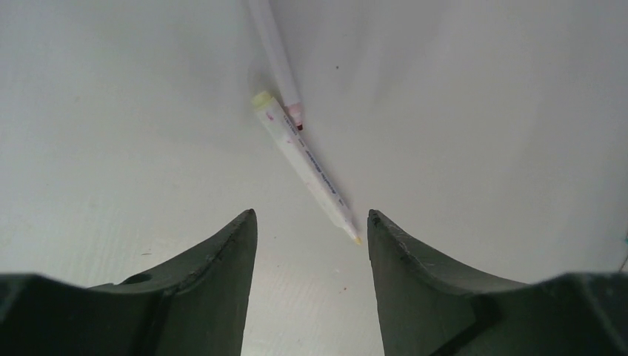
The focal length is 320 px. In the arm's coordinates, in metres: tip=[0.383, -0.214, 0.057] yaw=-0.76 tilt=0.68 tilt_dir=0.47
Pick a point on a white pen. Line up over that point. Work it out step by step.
White pen: pixel (269, 110)
Spot straight below the gripper: (293, 190)
Offset right in the picture ~ -0.013 m
Offset up in the picture ~ 0.047 m
Picture right, in the arm's axes = (cos(yaw), sin(yaw)) = (cos(-0.76), sin(-0.76)) = (0.725, -0.689)
Picture up, in the arm's axes = (-sin(yaw), cos(yaw)) = (0.689, 0.725)
Move = offset right * picture right + offset up * picture up = -0.013 * (0.725, -0.689) + 0.047 * (0.689, 0.725) = (0.023, 0.043) m
Goal = tip + move = (0.383, -0.214) + (0.023, 0.043) = (0.406, -0.171) m
Length of the move = sqrt(0.023**2 + 0.043**2) = 0.049 m
Lined up before the move (within 0.02 m)? 0.049 >= 0.02, so no
